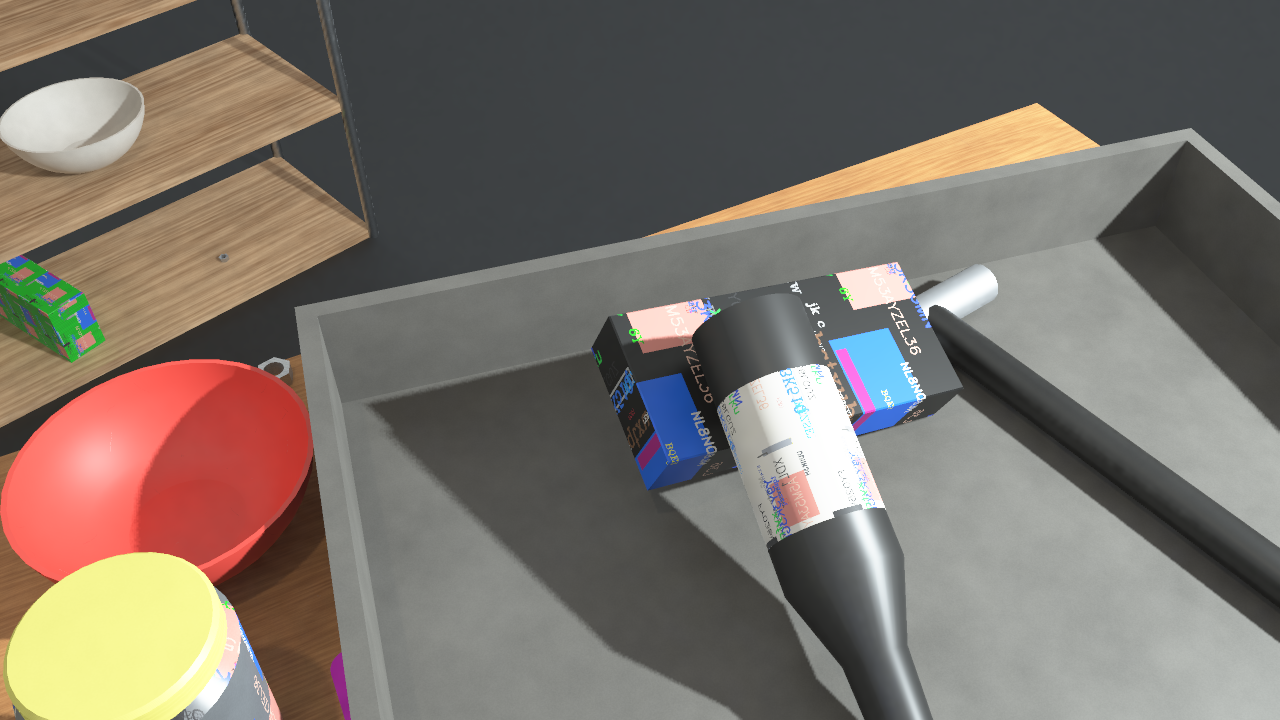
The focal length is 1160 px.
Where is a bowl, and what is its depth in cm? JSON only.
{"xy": [162, 470], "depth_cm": 66.9}
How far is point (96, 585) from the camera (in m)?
0.448
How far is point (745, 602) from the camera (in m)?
0.604
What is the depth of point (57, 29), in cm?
135.2
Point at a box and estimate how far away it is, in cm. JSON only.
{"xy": [852, 336], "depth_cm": 65.7}
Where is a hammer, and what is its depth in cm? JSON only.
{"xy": [1095, 436], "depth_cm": 65.2}
